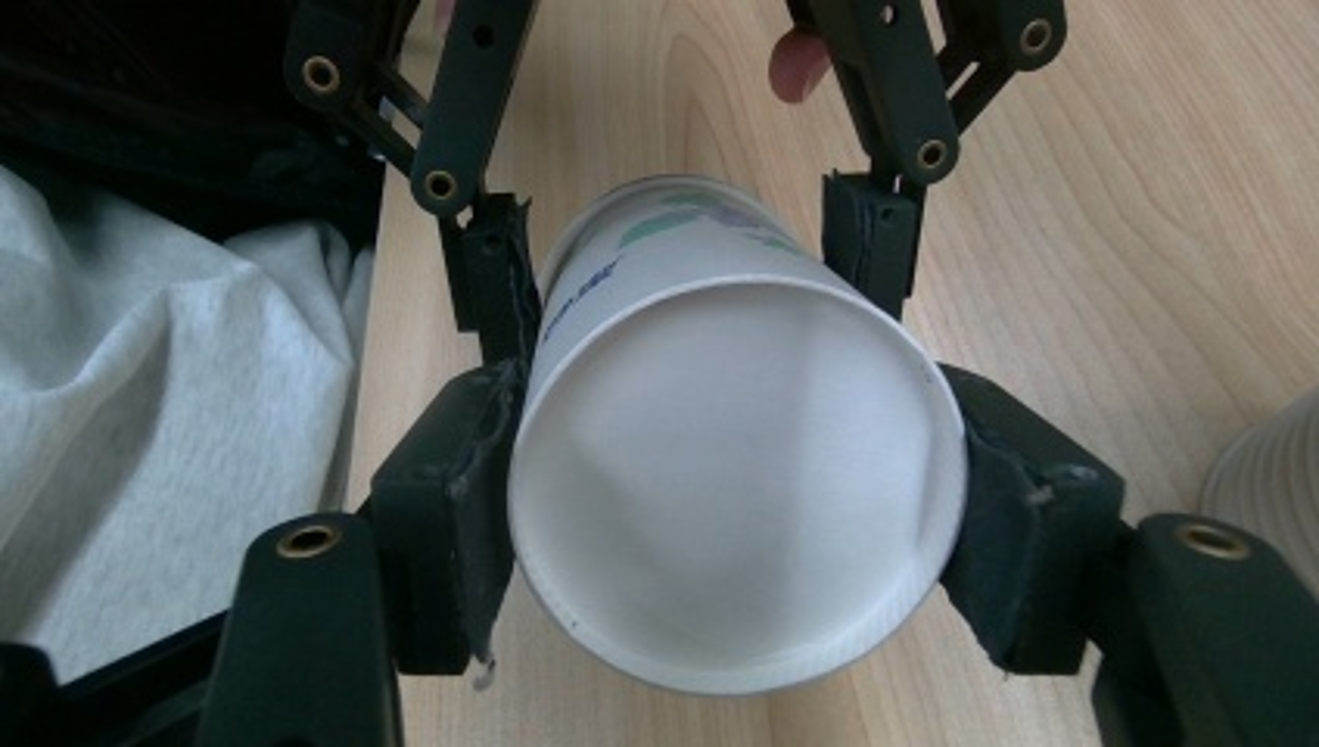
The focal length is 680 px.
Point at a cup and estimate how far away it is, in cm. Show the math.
Pixel: (738, 471)
Edge pixels: (562, 625), (852, 291)
Span in the image = √((852 - 562)² + (625 - 291)²) = 442 px
Actual span ≈ 4.8 cm
Depth = focal length · actual span / span in the image = 680 · 4.8 / 442 = 7.4 cm
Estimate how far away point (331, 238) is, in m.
0.27
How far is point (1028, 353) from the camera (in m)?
0.18
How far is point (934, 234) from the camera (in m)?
0.21
